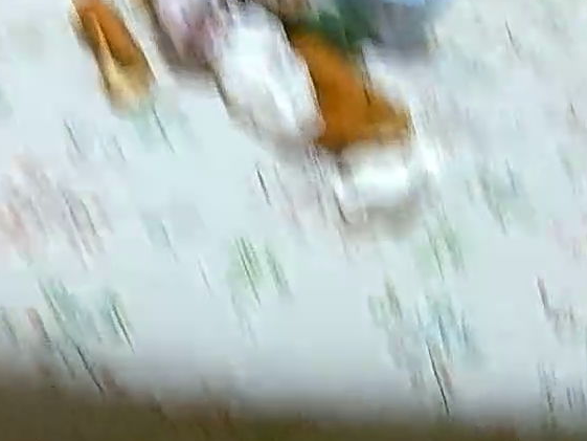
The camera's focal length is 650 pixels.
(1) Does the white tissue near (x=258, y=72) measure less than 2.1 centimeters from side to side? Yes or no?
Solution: no
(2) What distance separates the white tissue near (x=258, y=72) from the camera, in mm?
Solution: approx. 274 millimeters
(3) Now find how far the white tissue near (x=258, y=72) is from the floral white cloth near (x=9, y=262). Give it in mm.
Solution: approx. 139 millimeters
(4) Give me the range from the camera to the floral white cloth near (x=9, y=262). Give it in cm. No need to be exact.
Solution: approx. 21 centimeters
